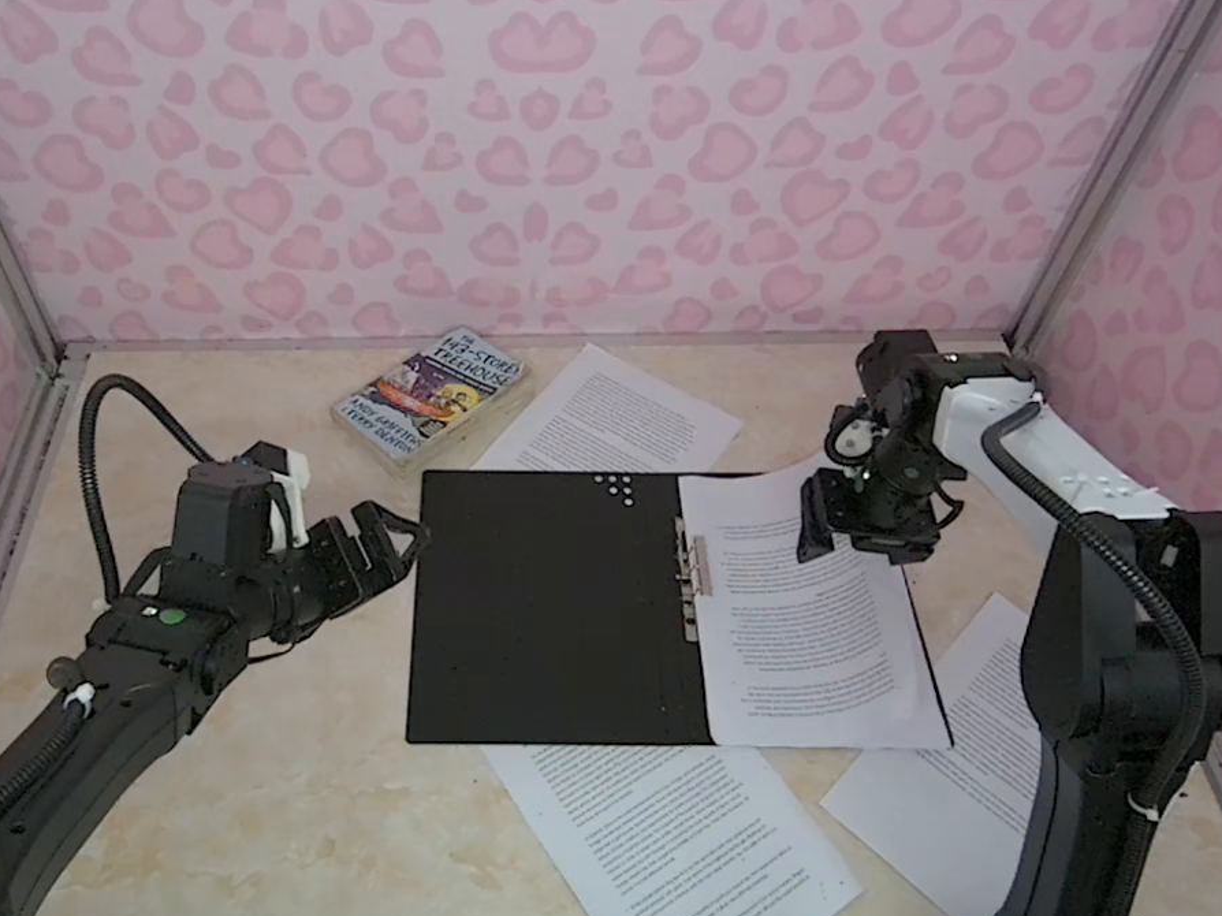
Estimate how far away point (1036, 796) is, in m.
0.63
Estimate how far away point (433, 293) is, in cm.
121.5
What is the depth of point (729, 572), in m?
1.02
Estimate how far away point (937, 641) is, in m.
0.97
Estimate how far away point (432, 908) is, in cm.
83.2
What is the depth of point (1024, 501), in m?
0.64
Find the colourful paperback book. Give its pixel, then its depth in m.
(436, 388), 1.159 m
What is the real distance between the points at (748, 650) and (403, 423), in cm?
43.1
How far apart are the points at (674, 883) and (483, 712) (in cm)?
21.6
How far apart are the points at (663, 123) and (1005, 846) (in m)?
0.74
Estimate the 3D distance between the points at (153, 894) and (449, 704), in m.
0.29
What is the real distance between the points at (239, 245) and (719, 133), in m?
0.54
